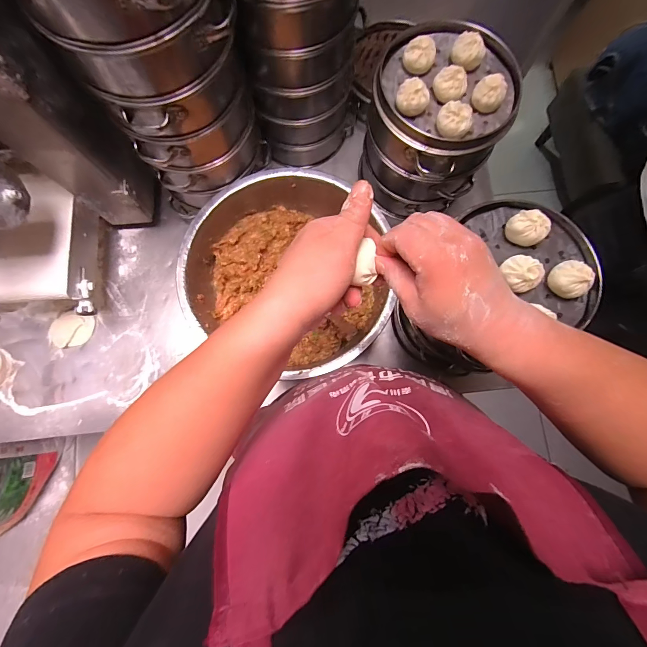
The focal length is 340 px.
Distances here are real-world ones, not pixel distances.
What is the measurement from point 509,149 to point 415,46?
1.67 m

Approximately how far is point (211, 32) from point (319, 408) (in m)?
0.41

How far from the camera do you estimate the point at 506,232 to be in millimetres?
414

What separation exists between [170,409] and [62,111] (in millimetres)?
441

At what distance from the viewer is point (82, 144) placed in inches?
18.55

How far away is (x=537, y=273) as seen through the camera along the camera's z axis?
381mm

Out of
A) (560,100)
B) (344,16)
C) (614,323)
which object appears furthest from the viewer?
(560,100)

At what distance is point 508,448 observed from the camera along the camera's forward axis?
10.24 inches

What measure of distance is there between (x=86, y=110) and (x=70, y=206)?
15.7 centimetres

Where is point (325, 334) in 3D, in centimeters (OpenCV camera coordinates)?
(0.4, 2.0, 58.1)

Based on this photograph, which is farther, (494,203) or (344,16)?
(344,16)

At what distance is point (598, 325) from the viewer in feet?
2.99

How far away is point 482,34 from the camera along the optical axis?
0.45 m

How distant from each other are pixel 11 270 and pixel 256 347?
1.876 ft

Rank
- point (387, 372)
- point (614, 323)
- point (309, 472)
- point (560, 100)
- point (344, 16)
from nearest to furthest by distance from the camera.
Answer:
point (309, 472), point (387, 372), point (344, 16), point (614, 323), point (560, 100)

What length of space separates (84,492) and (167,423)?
0.246ft

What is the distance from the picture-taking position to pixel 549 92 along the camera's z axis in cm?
165.5

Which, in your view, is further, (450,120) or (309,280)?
(450,120)

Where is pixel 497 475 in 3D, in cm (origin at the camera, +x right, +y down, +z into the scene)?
(11.5, 10.0, 22.3)

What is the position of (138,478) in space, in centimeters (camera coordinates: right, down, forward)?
(-13.3, 11.2, 24.4)

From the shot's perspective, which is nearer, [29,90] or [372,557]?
[372,557]

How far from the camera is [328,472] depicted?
0.23 m

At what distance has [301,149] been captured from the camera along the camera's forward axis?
66.6 centimetres
